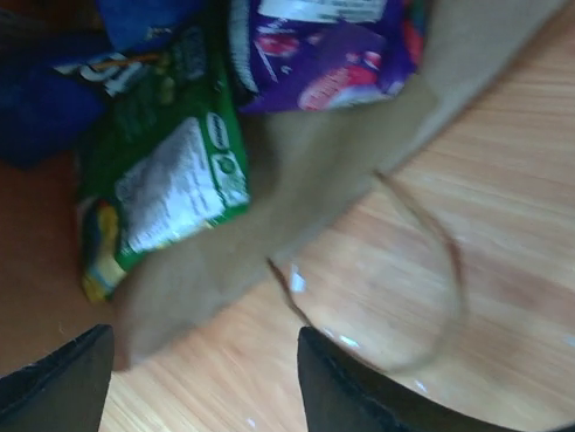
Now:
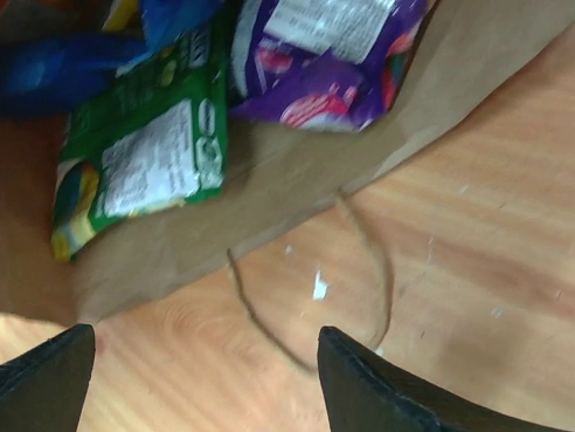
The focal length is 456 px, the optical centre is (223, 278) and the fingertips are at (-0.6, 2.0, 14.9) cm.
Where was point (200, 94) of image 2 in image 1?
[205, 107]
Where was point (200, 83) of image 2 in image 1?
[203, 95]
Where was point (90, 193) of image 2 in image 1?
[111, 231]
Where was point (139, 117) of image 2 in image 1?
[147, 143]
